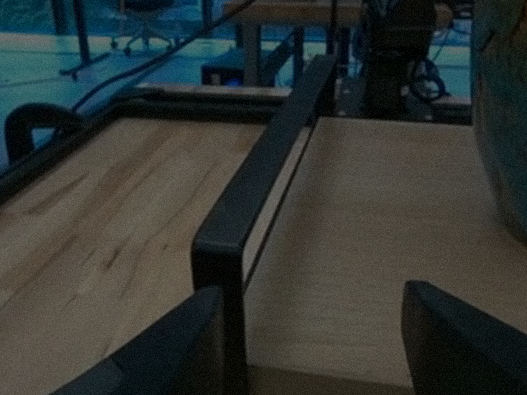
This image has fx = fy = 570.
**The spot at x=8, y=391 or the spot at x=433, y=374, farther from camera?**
spot at x=8, y=391

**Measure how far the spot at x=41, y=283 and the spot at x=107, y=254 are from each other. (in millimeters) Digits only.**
62

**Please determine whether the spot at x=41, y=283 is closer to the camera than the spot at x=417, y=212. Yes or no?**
no

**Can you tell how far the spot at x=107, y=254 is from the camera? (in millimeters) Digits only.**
484

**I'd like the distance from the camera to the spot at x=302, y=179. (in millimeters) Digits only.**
236

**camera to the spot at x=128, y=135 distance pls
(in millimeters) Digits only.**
769

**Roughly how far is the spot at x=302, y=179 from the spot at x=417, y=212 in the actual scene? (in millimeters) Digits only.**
52

